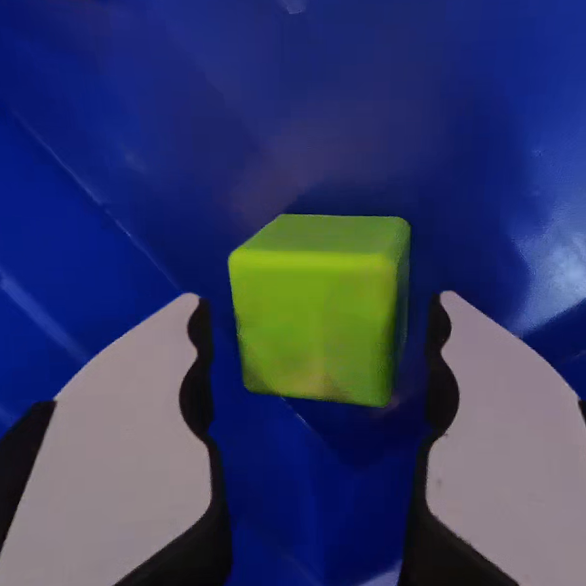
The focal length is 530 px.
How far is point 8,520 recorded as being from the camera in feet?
0.23

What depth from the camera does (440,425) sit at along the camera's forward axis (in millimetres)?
98

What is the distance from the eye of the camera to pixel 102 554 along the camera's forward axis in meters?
0.07

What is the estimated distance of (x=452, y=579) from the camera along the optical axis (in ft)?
0.21

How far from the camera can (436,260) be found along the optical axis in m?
0.16

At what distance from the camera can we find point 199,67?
0.16 metres

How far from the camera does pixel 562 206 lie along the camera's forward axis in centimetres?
14.3

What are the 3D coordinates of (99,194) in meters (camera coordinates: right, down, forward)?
(-0.064, -0.032, 0.186)

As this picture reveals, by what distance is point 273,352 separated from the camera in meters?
0.14

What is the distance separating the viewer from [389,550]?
0.493 feet
